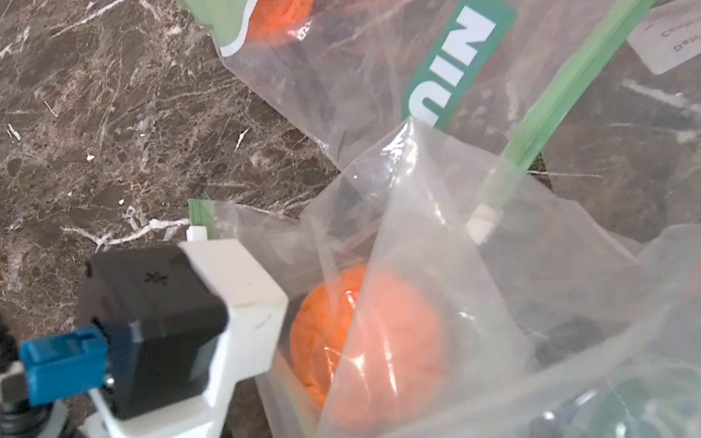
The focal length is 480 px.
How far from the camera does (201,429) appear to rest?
0.126m

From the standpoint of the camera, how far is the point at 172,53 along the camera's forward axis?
0.388m

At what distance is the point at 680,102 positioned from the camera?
254 millimetres

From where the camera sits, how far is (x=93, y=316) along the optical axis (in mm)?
110

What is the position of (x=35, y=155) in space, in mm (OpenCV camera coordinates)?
(-267, -49, 394)

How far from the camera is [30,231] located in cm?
36.1

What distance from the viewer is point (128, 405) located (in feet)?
0.349

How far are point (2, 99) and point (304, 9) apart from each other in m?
0.328

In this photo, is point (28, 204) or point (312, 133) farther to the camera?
point (28, 204)

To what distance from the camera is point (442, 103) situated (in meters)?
0.224

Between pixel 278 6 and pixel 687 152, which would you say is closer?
pixel 687 152

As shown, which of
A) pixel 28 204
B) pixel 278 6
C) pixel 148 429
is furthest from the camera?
pixel 28 204

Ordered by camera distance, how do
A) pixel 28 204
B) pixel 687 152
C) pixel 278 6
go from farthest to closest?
pixel 28 204
pixel 278 6
pixel 687 152

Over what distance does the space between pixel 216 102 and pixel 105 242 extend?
124 mm

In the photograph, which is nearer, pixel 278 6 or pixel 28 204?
pixel 278 6

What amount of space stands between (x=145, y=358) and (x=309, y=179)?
209mm

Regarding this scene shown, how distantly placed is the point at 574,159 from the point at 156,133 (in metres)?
0.280

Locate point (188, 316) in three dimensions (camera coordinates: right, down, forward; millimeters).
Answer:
(-38, 21, 106)

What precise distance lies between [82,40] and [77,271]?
0.689ft

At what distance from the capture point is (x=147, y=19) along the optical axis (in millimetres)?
414

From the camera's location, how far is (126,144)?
0.366 metres

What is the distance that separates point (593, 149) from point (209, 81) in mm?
258

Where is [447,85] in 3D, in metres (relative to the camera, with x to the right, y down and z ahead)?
(0.041, -0.052, 0.223)
